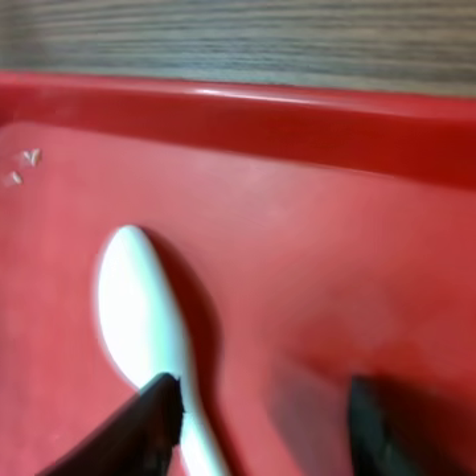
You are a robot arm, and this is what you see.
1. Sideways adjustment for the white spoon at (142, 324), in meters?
left: 0.035
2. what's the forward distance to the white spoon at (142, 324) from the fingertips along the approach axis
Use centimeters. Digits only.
2.9
